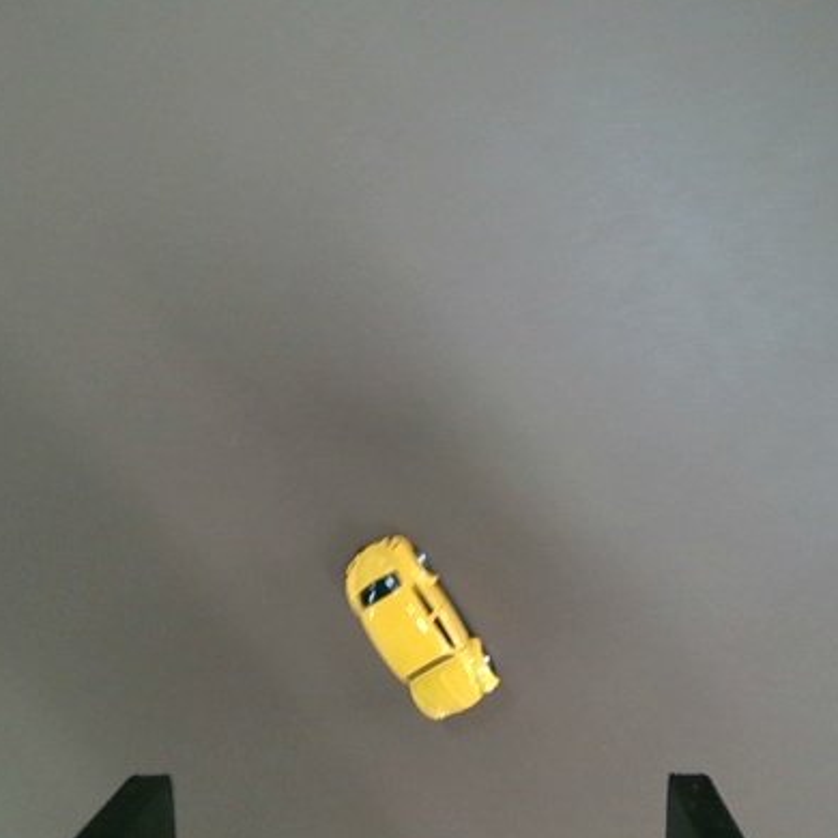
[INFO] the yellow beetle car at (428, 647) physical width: 47 mm.
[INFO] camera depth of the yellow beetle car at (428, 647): 443 mm.
